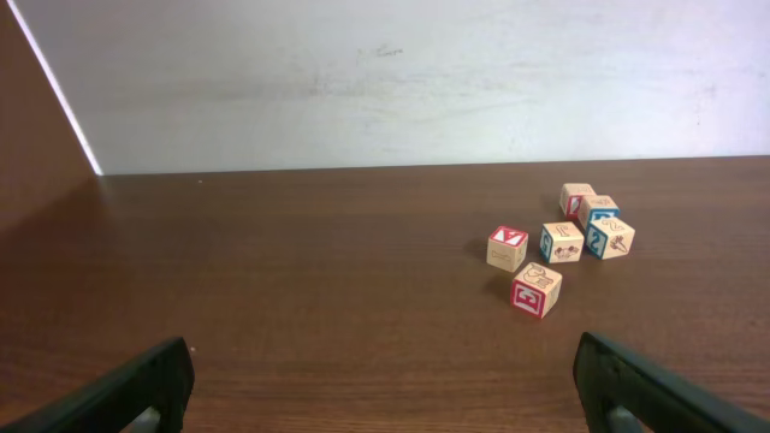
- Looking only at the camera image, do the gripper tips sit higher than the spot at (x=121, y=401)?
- Yes.
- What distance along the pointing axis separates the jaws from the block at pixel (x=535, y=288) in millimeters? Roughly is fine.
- 190mm.
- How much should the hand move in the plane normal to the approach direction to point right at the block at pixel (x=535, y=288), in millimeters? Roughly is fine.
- Right by 122mm, down by 119mm.
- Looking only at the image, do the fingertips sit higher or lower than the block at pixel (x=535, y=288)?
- Lower.
